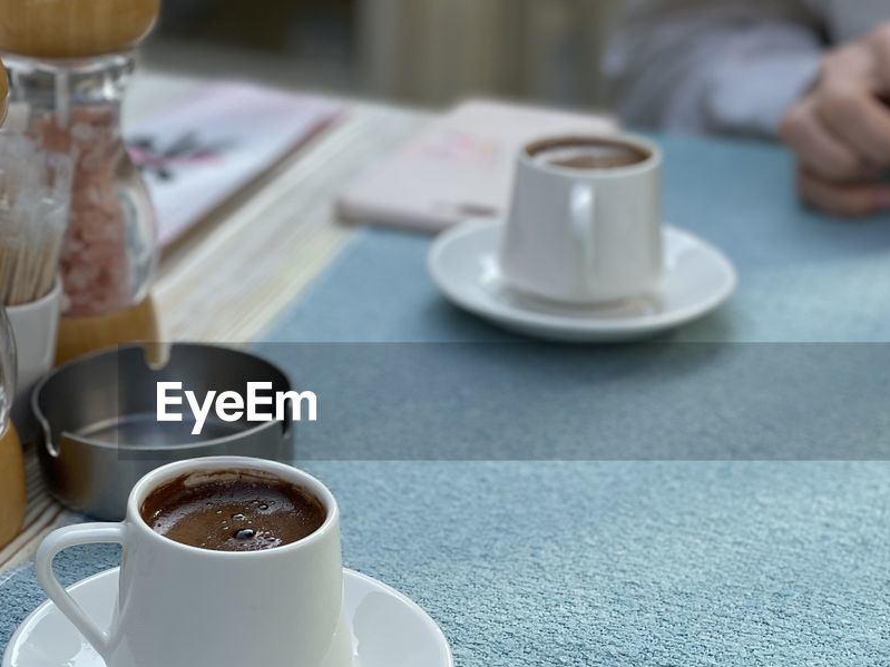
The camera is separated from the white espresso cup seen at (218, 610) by 0.59 m.
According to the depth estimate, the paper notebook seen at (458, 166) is 1.04 m from the camera.
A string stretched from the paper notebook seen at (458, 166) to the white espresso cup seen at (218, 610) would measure 0.48 m.
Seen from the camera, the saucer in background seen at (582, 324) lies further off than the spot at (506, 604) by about 0.17 m.
